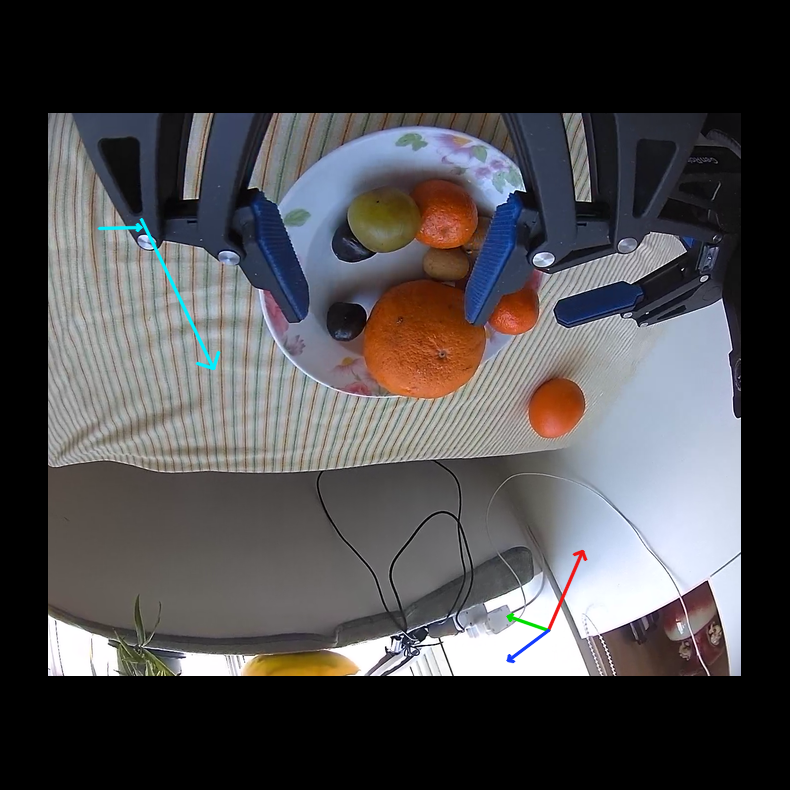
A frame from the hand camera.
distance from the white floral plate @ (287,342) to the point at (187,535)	15.3 inches
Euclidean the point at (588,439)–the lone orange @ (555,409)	10.5 inches
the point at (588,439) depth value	19.2 inches
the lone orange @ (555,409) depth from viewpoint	12.1 inches
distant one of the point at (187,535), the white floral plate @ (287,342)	the point at (187,535)
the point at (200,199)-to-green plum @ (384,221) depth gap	2.6 inches
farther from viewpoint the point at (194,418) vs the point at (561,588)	the point at (561,588)
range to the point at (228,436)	9.3 inches
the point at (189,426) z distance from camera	8.4 inches
